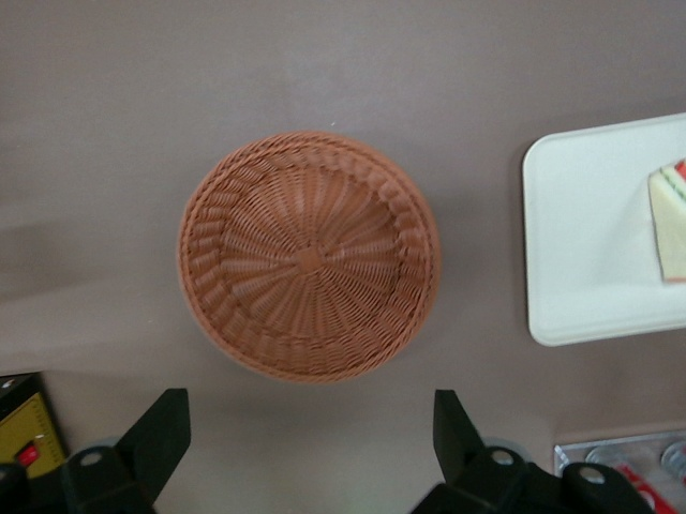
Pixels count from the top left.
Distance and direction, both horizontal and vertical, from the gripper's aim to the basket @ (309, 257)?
3.0 centimetres left and 0.1 centimetres up
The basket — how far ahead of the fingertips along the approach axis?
Approximately 34.5 centimetres
